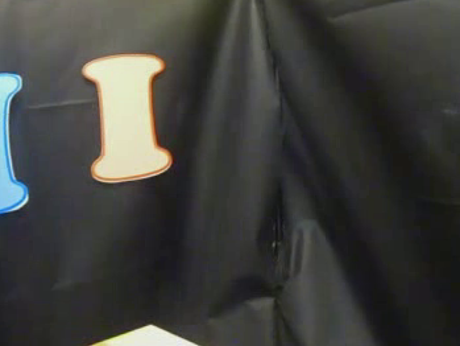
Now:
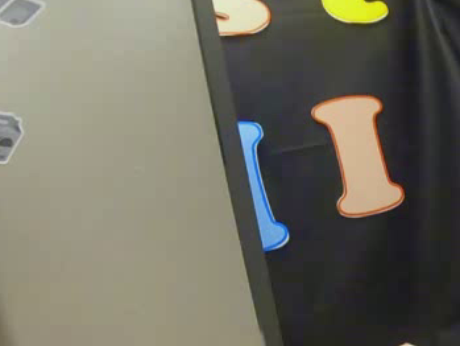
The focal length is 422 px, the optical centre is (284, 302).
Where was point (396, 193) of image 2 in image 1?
[162, 159]
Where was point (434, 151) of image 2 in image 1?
[219, 120]
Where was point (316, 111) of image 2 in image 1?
[88, 68]
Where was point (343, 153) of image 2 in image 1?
[107, 113]
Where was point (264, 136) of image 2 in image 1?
[21, 90]
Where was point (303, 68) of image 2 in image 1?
[91, 25]
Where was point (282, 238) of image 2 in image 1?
[19, 200]
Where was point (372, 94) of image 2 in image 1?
[155, 54]
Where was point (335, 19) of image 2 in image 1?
out of view
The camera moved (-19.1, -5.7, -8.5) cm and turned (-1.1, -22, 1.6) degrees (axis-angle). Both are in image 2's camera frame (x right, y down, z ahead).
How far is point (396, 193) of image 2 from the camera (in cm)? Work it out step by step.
In image 1: (162, 159)
Lens distortion: too large to triangulate
Estimated depth: about 87.8 cm
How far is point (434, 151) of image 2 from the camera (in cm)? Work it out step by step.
In image 1: (219, 120)
Lens distortion: too large to triangulate
Estimated depth: about 87.4 cm
